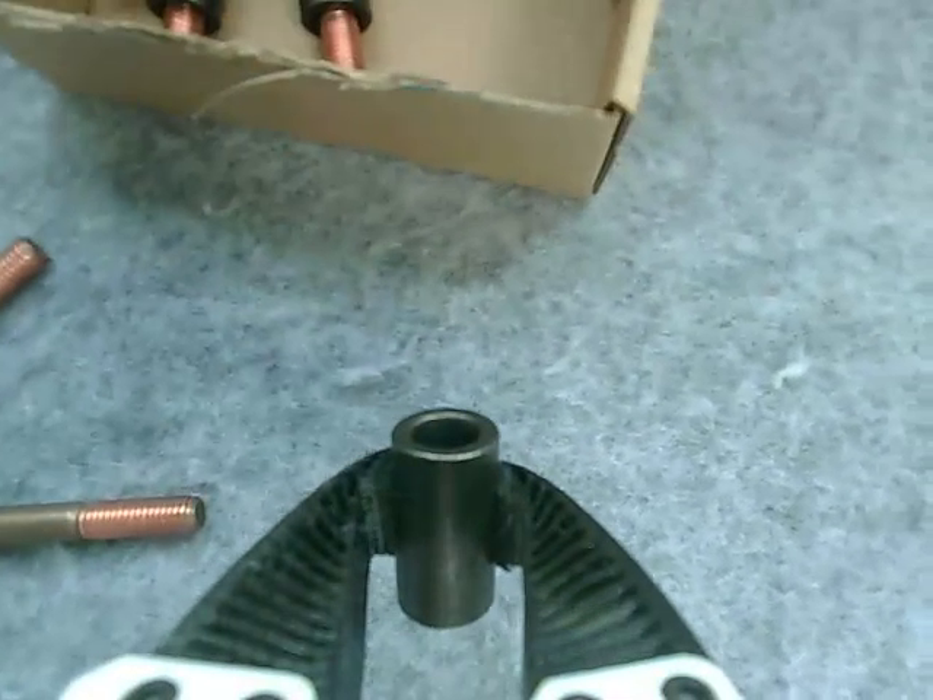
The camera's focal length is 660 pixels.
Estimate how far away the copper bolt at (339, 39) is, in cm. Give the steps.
Actual size ≈ 1.0 cm
Edges: (320, 42), (360, 37)
Size in the image = √((360 - 320)² + (42 - 37)²) = 40 px
Distance from the camera = focal length · actual size / size in the image = 660 · 1.0 / 40 = 16.5 cm
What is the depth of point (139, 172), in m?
0.183
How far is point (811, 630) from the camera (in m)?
0.166
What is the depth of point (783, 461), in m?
0.169
